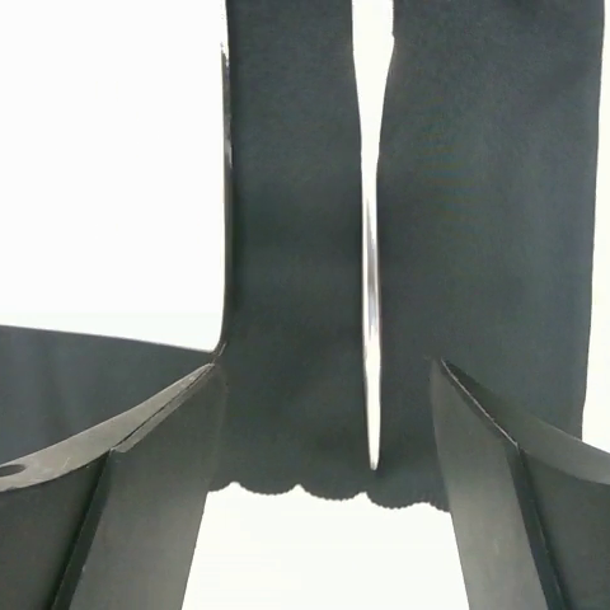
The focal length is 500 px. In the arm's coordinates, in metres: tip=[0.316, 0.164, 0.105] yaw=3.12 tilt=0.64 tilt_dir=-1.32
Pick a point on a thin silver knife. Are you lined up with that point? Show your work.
Thin silver knife: at (371, 343)
Going straight down, the gripper lands at: (366, 307)
Gap right in the picture ≈ 0.002 m
Gap up in the picture ≈ -0.017 m
Picture right, in the arm's axes = (cos(yaw), sin(yaw)) = (cos(3.12), sin(3.12)) = (-1.000, 0.022)
Picture up, in the arm's axes = (-sin(yaw), cos(yaw)) = (-0.022, -1.000)
Move = gap right * picture right + gap up * picture up = 0.002 * (-1.000, 0.022) + (-0.017) * (-0.022, -1.000) = (-0.002, 0.017) m
Target = tip + move = (0.316, 0.164) + (-0.002, 0.017) = (0.314, 0.181) m
Length of the move = sqrt((-0.002)^2 + 0.017^2) = 0.017 m
Lined up (within 0.02 m)? 0.017 < 0.02, so yes
